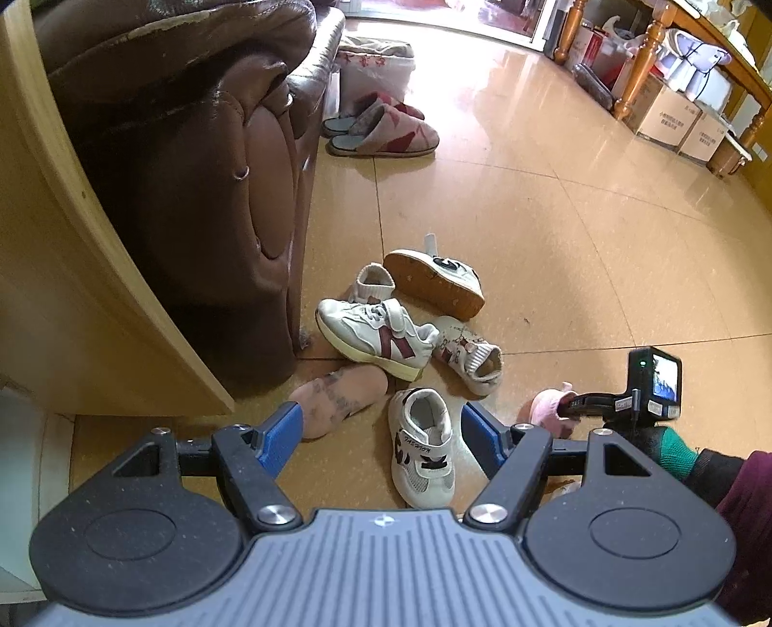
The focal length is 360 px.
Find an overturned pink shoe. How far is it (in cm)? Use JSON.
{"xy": [338, 398], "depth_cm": 42.3}
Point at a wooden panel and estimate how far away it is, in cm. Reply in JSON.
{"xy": [73, 290], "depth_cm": 14.2}
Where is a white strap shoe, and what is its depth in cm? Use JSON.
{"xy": [422, 446], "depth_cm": 37.5}
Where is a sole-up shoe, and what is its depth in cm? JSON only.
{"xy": [434, 285], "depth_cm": 52.2}
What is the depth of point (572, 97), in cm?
121.9
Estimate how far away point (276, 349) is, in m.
0.389
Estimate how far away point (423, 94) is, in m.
0.942
